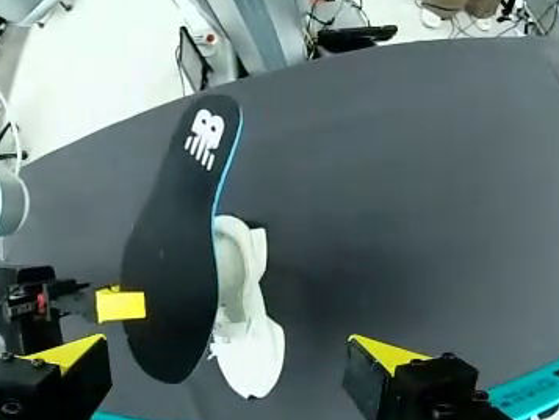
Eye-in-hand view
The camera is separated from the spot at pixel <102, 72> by 179.2cm.
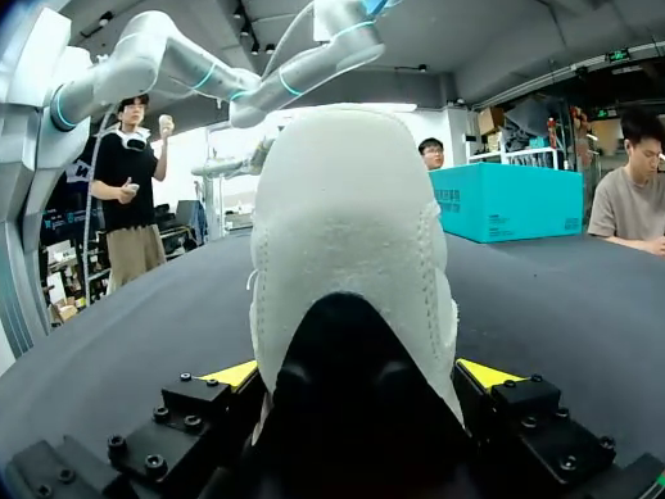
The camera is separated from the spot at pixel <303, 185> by 7.7cm.
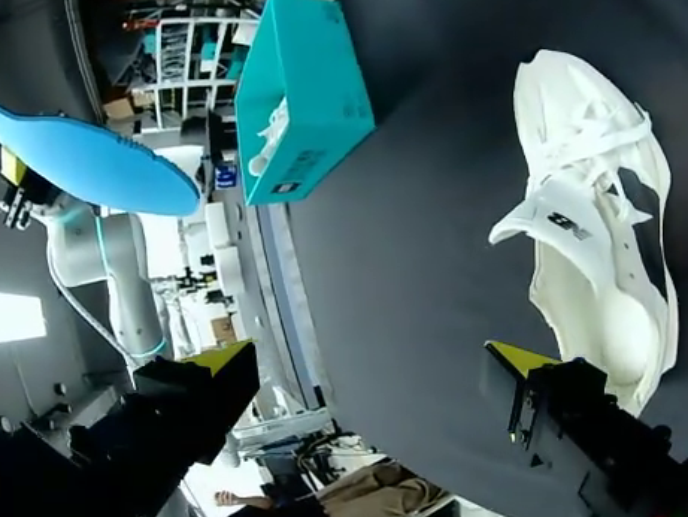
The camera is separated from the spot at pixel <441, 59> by 30.4cm.
